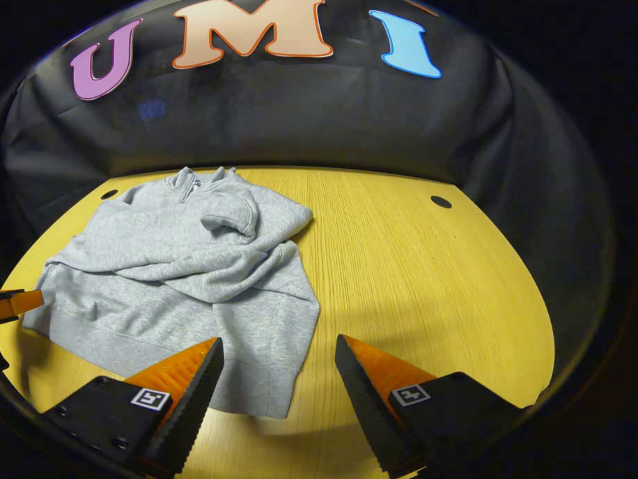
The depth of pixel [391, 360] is 10.5cm.
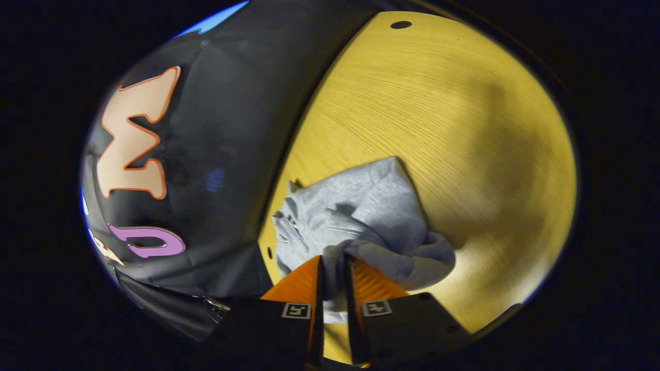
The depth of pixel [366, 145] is 23.5cm.
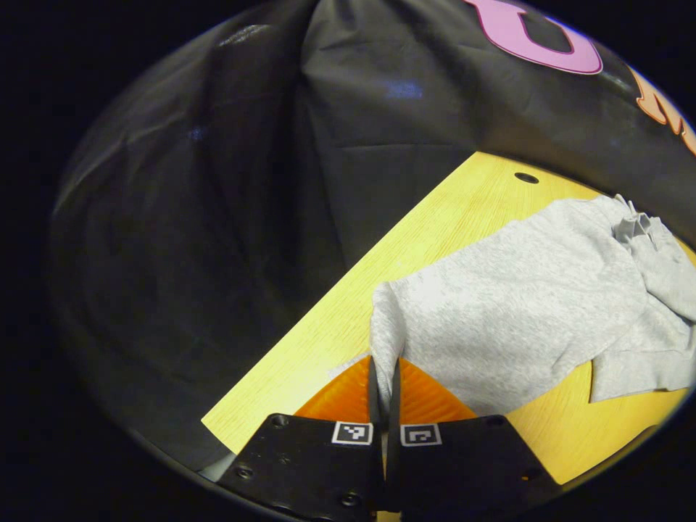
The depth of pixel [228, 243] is 39.8cm.
